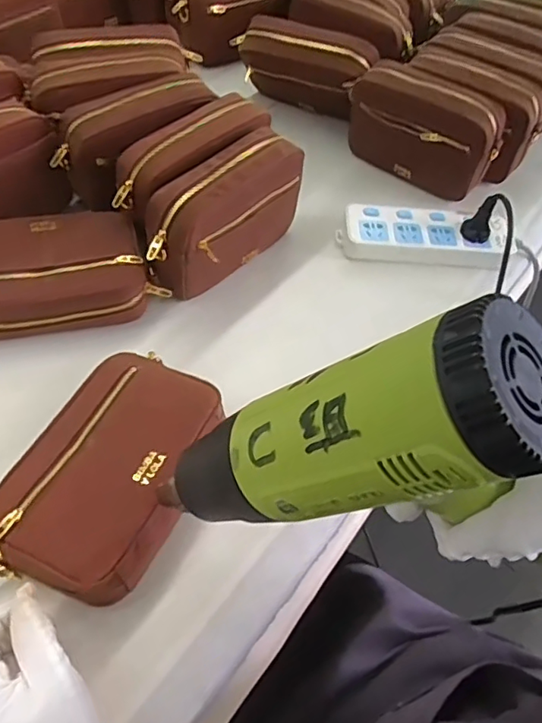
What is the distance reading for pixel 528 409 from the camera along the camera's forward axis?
0.663ft

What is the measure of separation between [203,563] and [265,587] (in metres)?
0.052

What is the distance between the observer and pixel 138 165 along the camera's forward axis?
1.811 ft

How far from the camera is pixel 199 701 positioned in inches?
15.73

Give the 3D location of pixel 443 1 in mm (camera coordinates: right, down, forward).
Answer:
(253, -529, 813)

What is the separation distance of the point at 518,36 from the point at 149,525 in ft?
2.456

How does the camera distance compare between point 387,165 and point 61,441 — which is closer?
point 61,441

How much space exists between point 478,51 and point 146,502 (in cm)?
66.5

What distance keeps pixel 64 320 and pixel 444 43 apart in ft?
1.953

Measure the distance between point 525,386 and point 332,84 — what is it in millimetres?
624

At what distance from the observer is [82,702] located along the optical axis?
1.102 feet

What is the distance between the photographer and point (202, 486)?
0.349 metres

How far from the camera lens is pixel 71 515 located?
1.338ft

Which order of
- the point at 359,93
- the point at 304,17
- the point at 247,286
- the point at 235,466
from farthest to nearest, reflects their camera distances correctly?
the point at 304,17 > the point at 359,93 > the point at 247,286 > the point at 235,466

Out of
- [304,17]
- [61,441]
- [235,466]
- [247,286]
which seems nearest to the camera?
[235,466]

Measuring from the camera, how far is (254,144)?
0.564m

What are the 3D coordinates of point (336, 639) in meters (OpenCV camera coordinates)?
(0.069, 0.292, 0.586)

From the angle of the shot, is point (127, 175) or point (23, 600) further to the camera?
point (127, 175)

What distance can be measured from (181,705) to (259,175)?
0.460 metres

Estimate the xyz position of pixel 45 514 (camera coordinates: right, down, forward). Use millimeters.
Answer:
(-166, 113, 409)

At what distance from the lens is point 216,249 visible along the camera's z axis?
1.834 ft

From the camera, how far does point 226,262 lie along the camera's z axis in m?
0.586
